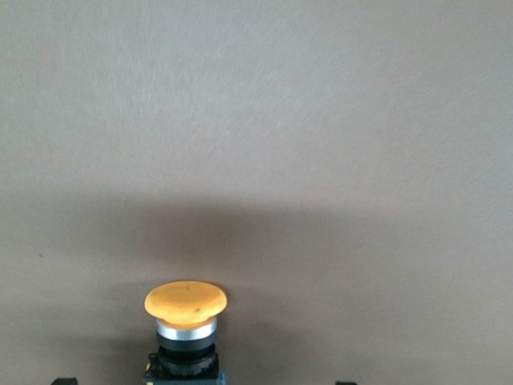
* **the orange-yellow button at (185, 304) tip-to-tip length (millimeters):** 38
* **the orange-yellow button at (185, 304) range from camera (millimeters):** 202
